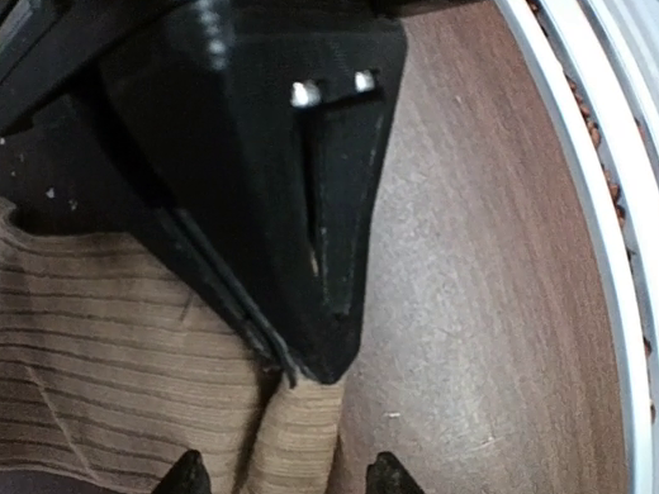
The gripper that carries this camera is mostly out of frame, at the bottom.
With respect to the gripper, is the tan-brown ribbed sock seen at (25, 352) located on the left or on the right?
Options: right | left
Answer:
left
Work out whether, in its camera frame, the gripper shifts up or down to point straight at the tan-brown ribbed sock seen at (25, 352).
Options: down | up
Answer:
up
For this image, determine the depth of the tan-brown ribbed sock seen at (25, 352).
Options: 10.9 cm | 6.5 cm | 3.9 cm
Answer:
10.9 cm
